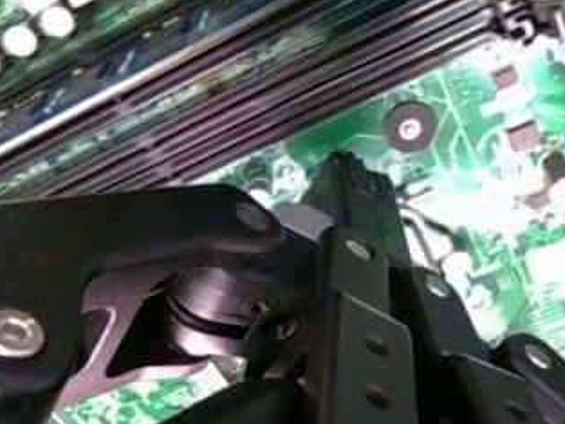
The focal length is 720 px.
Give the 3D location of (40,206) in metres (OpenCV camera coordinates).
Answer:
(-0.031, -0.001, 0.093)

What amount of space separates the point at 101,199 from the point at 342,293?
3.6cm

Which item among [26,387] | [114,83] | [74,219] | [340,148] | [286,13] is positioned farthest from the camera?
[340,148]

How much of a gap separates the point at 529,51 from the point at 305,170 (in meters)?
0.06

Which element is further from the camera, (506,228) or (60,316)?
(506,228)

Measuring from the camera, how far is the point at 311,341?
0.311 ft

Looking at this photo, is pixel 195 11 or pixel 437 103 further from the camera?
pixel 437 103

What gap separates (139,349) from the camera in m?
0.11

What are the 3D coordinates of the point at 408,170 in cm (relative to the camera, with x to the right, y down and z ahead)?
(3.0, -1.0, 16.8)

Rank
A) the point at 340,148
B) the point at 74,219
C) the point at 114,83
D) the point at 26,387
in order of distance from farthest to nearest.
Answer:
the point at 340,148 > the point at 114,83 > the point at 74,219 > the point at 26,387

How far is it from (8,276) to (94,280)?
1.2cm

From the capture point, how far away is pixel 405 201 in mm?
170

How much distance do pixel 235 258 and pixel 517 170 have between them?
87mm

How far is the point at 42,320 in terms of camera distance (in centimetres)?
7.6

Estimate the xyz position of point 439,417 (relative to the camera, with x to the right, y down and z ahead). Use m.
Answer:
(0.022, 0.029, 0.098)

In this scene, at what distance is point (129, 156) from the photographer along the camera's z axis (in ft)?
0.53

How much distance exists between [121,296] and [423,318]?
49mm

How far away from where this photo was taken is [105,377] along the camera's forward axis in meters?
0.10

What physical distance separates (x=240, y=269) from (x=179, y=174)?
5.8cm

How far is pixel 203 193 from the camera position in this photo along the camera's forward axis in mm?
115

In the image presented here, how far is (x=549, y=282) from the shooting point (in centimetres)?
18.4

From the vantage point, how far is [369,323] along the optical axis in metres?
0.10

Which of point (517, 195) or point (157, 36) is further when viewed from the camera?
point (517, 195)
